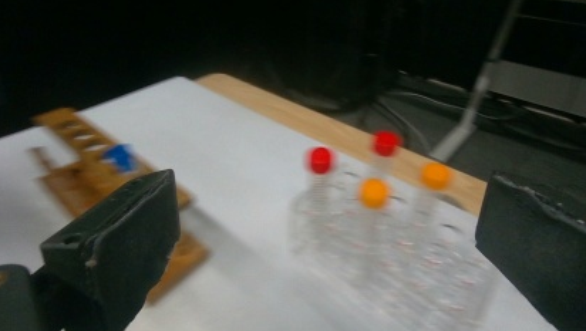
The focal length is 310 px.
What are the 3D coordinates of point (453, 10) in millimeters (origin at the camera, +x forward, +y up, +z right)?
(1761, 895, 924)

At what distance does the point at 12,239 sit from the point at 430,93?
2092 mm

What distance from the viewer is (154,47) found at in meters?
1.235

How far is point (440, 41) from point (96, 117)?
6.508 feet

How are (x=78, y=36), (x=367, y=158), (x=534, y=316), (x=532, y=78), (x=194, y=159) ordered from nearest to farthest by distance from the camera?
(x=534, y=316) < (x=194, y=159) < (x=367, y=158) < (x=78, y=36) < (x=532, y=78)

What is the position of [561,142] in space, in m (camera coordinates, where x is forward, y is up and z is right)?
(1.549, 0.116, 1.364)

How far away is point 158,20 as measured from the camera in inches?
47.38

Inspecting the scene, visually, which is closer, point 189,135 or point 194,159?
point 194,159

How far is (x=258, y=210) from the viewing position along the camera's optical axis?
355 millimetres

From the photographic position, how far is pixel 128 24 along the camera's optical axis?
1105 mm

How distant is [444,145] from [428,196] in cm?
140.2

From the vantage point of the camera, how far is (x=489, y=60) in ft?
4.469

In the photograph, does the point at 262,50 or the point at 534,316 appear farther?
the point at 262,50

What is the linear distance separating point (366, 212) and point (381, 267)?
0.149ft

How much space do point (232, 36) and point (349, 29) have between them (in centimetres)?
59.5

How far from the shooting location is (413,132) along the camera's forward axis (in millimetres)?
1626

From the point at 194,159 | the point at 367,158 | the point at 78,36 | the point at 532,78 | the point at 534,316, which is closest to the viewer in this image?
the point at 534,316

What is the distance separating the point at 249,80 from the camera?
168.4cm

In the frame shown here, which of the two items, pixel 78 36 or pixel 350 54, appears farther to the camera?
pixel 350 54

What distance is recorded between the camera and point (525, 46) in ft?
5.006

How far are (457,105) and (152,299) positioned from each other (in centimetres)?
198.4

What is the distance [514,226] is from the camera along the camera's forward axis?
73 millimetres

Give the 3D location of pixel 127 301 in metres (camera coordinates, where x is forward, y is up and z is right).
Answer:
(0.065, -0.029, -0.035)
